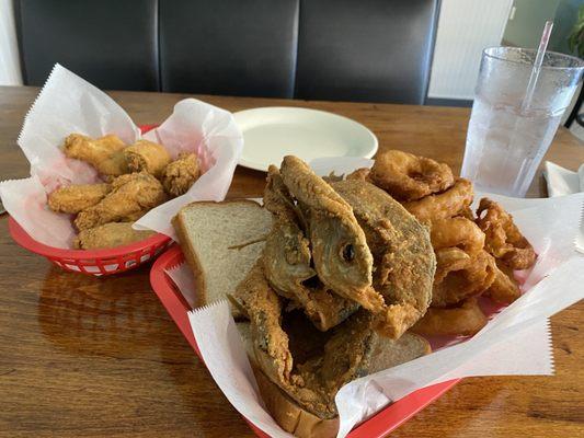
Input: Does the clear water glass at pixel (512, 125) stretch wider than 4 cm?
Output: yes
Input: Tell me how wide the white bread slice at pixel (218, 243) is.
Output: 9.6 cm
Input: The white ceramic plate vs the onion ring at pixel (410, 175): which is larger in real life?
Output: the white ceramic plate
